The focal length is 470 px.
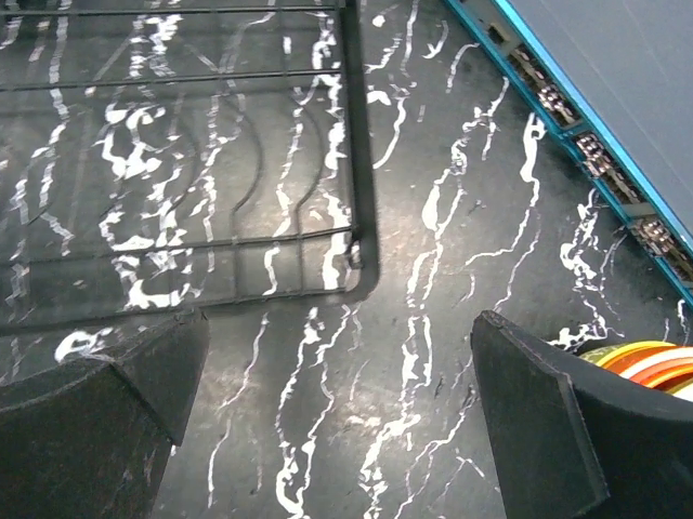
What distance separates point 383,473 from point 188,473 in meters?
0.12

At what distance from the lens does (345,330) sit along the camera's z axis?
29.1 cm

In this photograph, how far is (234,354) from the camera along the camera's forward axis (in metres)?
0.28

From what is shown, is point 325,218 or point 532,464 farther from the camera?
point 325,218

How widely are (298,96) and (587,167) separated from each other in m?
0.18

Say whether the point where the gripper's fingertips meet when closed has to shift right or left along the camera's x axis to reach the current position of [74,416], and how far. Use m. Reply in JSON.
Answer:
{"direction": "left", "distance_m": 0.044}

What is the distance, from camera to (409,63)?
0.969 feet

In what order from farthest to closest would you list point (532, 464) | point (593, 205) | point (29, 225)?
1. point (593, 205)
2. point (29, 225)
3. point (532, 464)

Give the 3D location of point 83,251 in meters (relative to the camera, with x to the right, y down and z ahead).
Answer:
(-0.150, -0.005, 0.271)

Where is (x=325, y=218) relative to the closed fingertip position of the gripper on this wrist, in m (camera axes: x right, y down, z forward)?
(-0.010, -0.044, 0.140)

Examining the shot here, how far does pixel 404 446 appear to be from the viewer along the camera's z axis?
0.972 feet

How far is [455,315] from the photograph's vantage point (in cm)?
30.0

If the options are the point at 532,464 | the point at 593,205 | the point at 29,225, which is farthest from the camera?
the point at 593,205

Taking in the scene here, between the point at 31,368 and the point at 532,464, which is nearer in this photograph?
the point at 532,464

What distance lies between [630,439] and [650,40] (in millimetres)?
293

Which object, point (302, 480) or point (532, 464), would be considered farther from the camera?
point (302, 480)

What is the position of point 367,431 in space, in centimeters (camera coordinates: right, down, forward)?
(1.3, 10.9, 29.3)

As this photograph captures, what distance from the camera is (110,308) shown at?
0.27 metres

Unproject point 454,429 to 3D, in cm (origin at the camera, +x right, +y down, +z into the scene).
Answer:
(7.0, 11.1, 30.1)

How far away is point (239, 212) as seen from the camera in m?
0.28

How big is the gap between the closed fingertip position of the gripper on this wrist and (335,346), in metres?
0.14

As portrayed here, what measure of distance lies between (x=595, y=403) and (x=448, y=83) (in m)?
0.26

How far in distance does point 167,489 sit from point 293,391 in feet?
0.30

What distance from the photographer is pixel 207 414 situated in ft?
0.92

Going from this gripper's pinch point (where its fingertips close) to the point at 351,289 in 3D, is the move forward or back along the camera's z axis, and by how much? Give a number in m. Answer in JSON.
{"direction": "forward", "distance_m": 0.142}

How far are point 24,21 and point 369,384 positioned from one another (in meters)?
0.29

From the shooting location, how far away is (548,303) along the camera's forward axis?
0.31 meters
